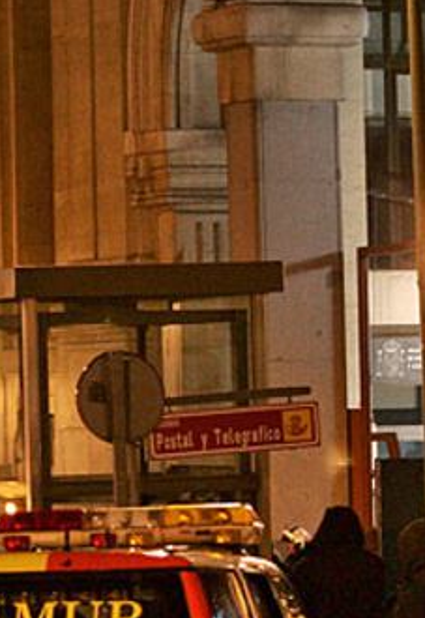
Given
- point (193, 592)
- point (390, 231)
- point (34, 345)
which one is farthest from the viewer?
point (390, 231)

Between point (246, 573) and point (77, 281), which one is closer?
point (246, 573)

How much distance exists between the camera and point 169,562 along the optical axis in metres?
13.3

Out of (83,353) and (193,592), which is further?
(83,353)

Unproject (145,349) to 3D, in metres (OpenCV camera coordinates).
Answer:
(-0.50, 0.30, 24.39)

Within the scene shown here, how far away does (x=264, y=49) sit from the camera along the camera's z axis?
30.1 meters

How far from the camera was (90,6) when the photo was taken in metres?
35.8

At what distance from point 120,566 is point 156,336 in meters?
11.2

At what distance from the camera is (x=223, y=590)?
1347 cm

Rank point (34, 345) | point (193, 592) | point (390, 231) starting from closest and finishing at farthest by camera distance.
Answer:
point (193, 592) → point (34, 345) → point (390, 231)

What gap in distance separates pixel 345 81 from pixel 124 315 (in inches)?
310

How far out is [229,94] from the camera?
100ft

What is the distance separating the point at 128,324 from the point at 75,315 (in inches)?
21.5

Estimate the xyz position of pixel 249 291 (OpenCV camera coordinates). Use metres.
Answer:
(0.28, -0.13, 24.54)

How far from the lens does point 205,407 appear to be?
25.3 meters

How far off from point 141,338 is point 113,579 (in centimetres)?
1104

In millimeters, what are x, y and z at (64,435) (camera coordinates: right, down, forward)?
(-1089, 930, 24065)

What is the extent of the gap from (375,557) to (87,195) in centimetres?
1940

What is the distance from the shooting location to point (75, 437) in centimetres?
2405

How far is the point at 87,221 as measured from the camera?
119ft

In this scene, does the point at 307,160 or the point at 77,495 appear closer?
the point at 77,495

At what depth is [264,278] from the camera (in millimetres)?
24415

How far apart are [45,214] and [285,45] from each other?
8709mm
